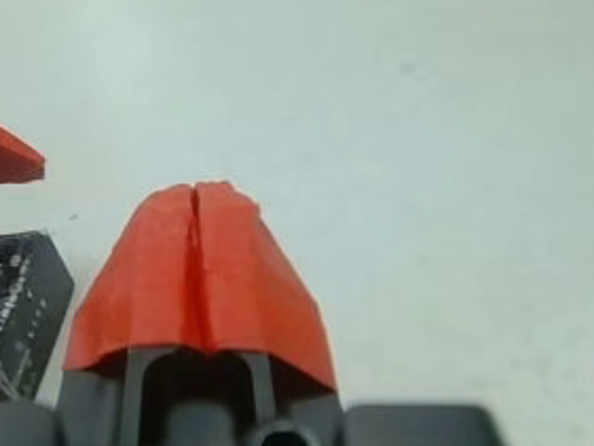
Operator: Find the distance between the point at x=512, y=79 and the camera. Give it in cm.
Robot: I'd say 22.5 cm.
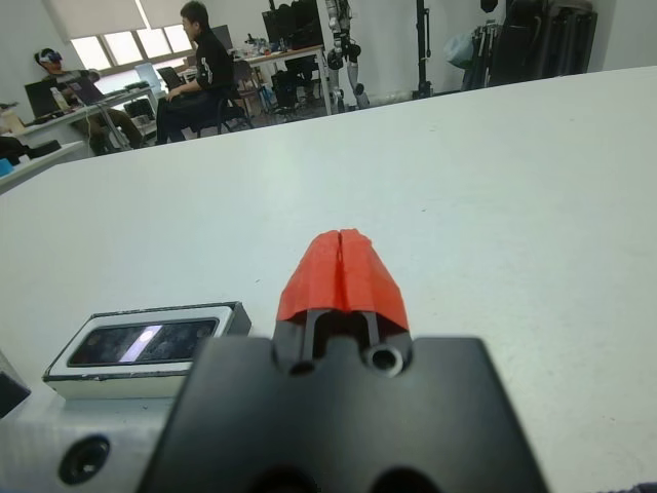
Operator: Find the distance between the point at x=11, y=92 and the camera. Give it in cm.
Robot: I'd say 251.2 cm.
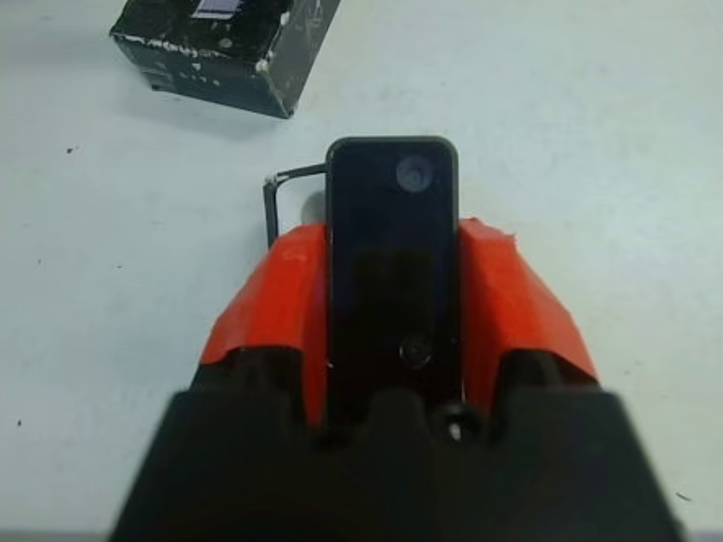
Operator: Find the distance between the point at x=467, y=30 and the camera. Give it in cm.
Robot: I'd say 16.0 cm.
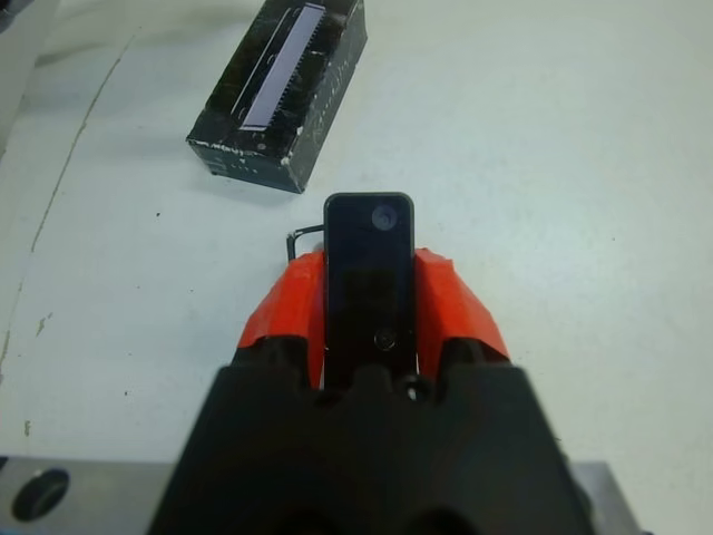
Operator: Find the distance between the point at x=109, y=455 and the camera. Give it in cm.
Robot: I'd say 13.8 cm.
